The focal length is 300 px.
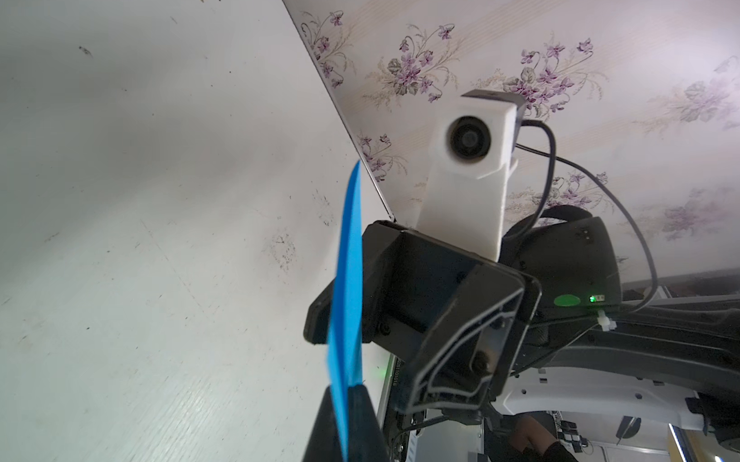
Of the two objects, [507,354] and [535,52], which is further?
[535,52]

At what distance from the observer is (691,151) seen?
556 mm

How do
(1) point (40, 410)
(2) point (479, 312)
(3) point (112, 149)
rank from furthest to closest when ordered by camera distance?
1. (3) point (112, 149)
2. (1) point (40, 410)
3. (2) point (479, 312)

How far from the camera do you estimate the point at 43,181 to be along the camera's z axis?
0.17 meters

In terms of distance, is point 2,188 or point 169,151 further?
point 169,151

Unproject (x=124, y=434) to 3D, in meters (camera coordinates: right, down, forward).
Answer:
(-0.157, 0.121, 0.185)

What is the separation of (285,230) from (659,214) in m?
0.72

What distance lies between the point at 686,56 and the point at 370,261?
2.033ft

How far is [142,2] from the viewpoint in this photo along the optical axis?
0.24 meters

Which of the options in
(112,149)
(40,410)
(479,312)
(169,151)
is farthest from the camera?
(169,151)

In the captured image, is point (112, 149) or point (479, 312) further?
point (112, 149)

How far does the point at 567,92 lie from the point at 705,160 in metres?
0.26

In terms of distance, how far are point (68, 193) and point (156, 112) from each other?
9.2cm

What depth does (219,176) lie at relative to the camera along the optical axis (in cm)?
28.0

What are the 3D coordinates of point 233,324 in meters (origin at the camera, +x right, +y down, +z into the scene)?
(-0.124, 0.078, 0.268)

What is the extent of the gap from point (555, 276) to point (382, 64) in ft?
1.53

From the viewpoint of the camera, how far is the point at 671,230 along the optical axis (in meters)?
0.65

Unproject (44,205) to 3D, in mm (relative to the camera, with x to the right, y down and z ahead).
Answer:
(-194, -14, 168)

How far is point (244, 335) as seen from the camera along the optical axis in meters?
0.28

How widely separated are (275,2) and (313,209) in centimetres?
27.8

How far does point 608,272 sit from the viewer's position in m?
0.22

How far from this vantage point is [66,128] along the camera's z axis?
7.21 inches

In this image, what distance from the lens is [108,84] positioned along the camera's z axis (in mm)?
210
